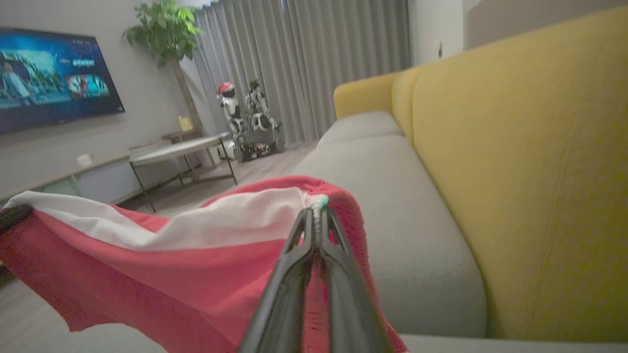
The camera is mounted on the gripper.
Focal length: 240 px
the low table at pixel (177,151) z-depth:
1.9 m
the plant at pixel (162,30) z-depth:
2.6 m
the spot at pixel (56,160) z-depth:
1.9 m
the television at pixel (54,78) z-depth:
1.8 m
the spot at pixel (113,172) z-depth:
2.0 m
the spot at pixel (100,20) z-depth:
2.3 m
